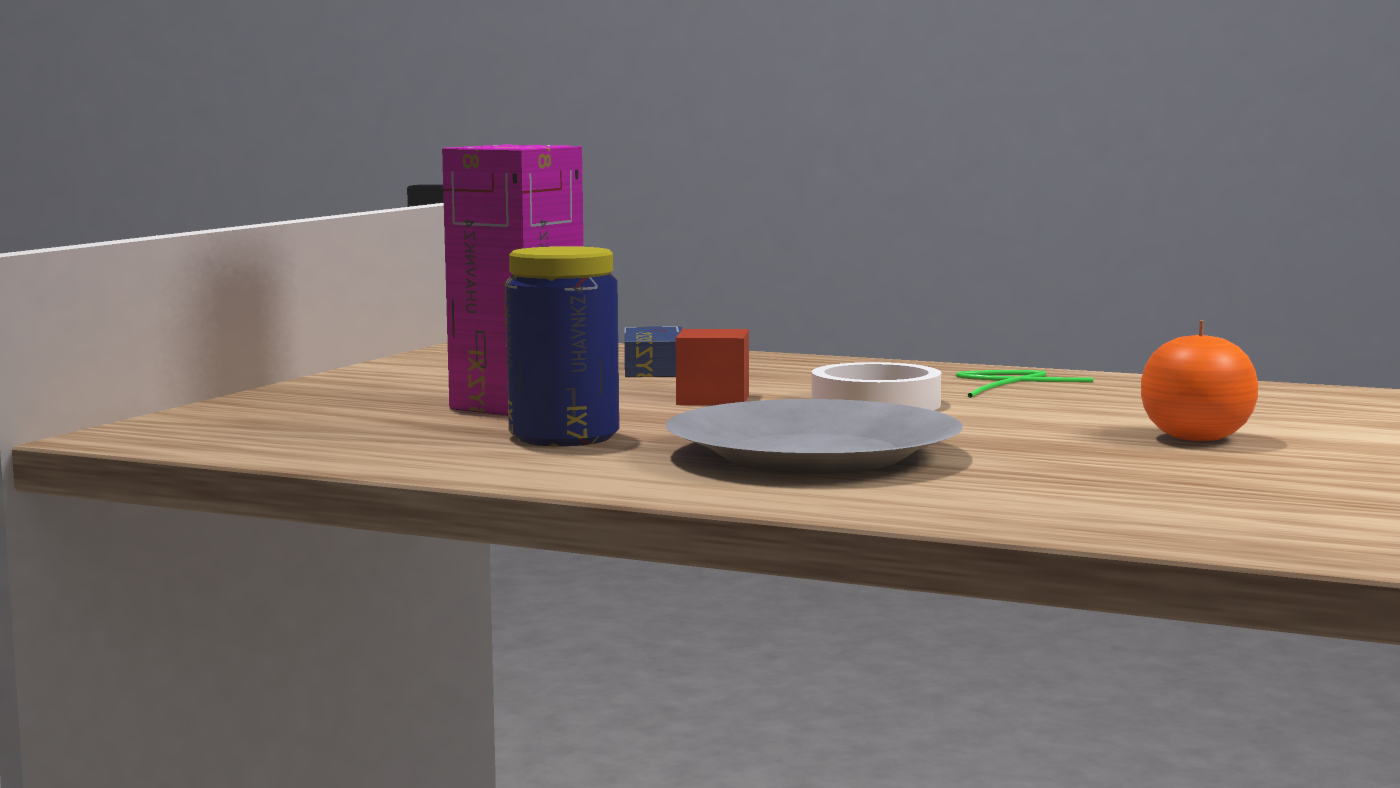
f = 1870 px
Question: Is the plate near x=814, y=433 nearer than 0.8 metres to the camera or not? Answer in JSON.
Answer: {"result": false}

Question: Distance of the box near x=479, y=244 from the lens, in metres? No need to be exact. Answer in JSON.
Answer: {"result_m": 1.3}

Question: Pixel x=1312, y=334 vs pixel x=599, y=336: is the first one farther from the camera? Answer in JSON.
Answer: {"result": true}

Question: What's the camera-distance offset of pixel x=1272, y=389 beyond pixel x=1193, y=402, in metres? No need to be exact. Answer in JSON.
Answer: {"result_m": 0.2}

Question: The plate near x=814, y=433 is how far from the box near x=479, y=244, in metres? No need to be exact. Answer in JSON.
Answer: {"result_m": 0.3}

